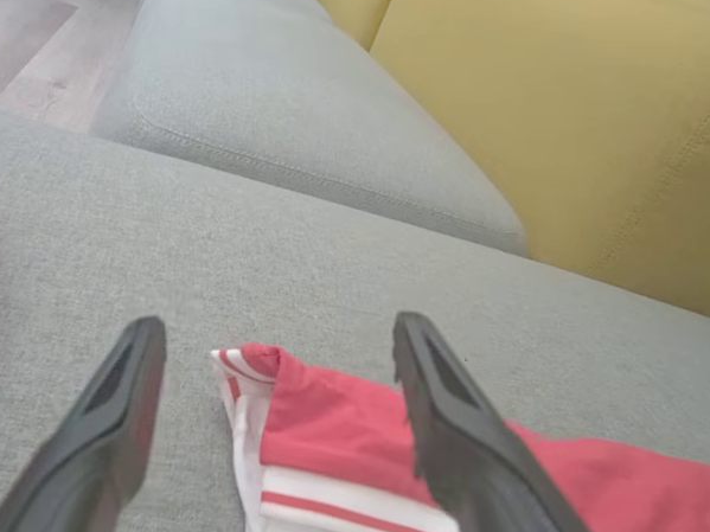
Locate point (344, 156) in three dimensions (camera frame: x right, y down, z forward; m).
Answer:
(-0.014, -0.130, 0.699)

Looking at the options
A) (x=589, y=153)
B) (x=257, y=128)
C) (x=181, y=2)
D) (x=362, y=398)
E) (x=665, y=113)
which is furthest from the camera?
(x=181, y=2)

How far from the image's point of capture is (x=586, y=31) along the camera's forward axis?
2.936ft

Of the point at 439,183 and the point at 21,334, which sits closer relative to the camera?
the point at 21,334

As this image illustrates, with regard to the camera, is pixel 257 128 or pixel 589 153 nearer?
pixel 257 128

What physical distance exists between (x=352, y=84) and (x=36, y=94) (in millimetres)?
840

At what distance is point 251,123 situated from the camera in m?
0.657

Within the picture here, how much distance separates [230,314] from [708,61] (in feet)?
2.234

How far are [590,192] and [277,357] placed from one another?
0.680 meters

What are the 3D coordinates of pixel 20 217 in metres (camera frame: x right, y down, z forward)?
(-0.178, -0.026, 0.288)

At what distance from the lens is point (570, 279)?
1.888 feet

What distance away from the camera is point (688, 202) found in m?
0.741

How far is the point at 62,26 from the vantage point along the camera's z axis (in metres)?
1.801

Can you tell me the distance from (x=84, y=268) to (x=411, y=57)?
1.243 metres

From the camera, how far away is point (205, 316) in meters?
0.283

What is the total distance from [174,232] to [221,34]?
0.692m

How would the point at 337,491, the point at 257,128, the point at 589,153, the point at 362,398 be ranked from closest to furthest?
the point at 337,491 → the point at 362,398 → the point at 257,128 → the point at 589,153

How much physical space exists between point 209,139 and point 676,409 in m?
0.481

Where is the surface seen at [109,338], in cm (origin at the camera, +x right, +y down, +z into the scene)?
(-10.8, 3.2, 24.4)

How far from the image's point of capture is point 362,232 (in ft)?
1.500

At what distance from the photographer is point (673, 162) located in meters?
0.726

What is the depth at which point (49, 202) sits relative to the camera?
1.022 feet

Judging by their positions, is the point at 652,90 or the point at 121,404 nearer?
the point at 121,404
